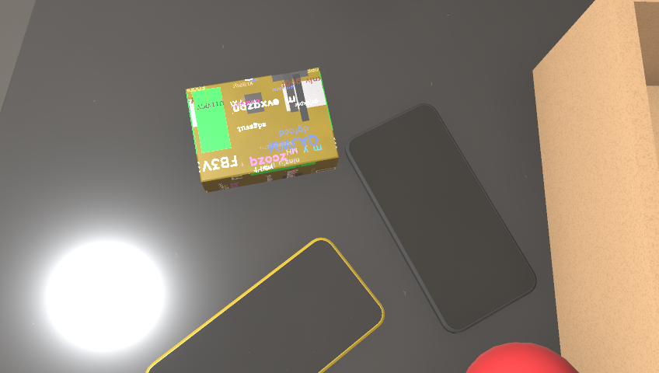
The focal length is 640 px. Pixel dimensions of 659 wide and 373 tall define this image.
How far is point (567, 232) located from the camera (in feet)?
1.40

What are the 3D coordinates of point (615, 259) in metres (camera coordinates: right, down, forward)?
(0.163, 0.042, 0.366)

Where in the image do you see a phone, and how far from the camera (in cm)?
[440,217], 44.6 cm

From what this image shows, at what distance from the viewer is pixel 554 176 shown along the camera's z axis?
449mm

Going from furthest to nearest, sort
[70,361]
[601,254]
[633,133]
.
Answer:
[70,361] → [601,254] → [633,133]

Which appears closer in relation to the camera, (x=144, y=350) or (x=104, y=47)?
(x=144, y=350)

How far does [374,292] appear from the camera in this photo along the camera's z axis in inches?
17.25

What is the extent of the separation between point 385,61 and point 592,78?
0.15 m

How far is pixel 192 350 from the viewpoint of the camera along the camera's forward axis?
0.41m

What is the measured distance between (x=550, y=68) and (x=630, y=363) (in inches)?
8.23

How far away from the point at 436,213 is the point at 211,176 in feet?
0.51

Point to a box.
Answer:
[262,129]

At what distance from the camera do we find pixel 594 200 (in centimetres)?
39.1

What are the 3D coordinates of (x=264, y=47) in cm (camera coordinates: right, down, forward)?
(-4.8, -10.3, 47.8)

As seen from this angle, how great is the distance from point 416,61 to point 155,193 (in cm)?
21.4

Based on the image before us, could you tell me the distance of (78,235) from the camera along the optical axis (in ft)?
1.42

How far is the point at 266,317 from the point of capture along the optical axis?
16.55 inches

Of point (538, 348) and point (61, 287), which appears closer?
point (538, 348)

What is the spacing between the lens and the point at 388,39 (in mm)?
487
